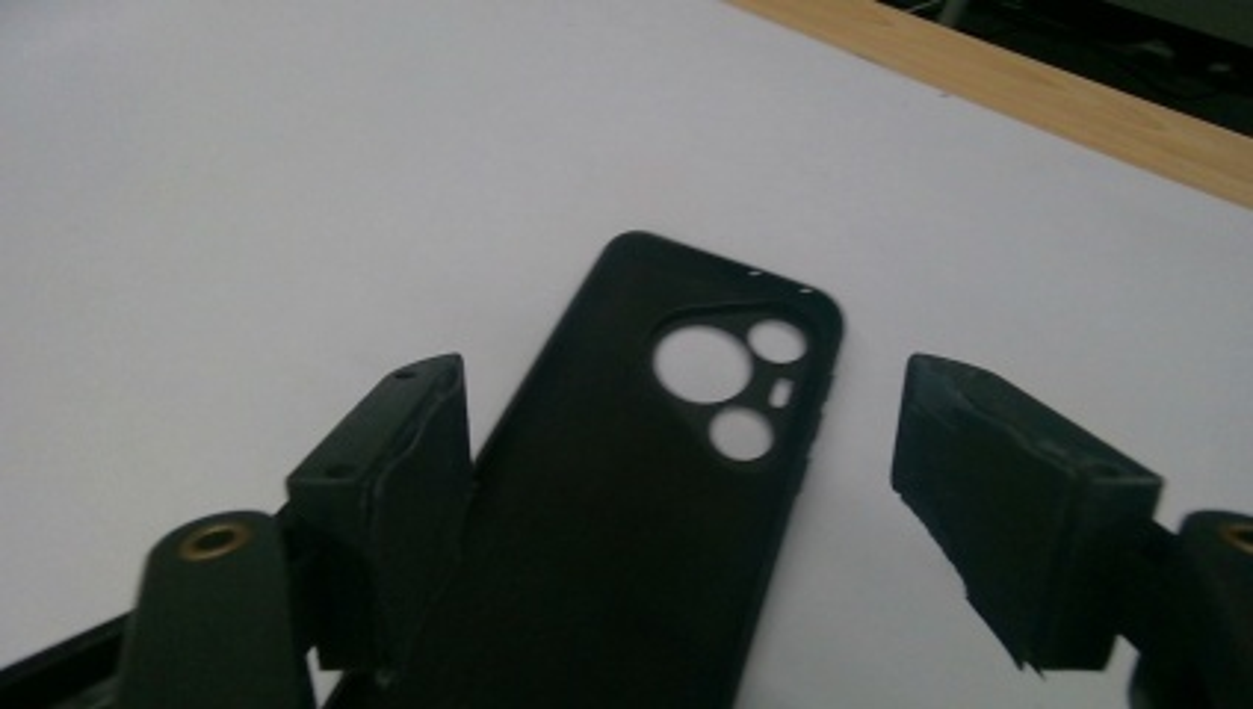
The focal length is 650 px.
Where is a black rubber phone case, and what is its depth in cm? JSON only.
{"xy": [592, 612], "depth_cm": 15.2}
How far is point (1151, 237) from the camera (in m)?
0.236
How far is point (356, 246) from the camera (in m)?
0.215
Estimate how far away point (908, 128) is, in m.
0.268
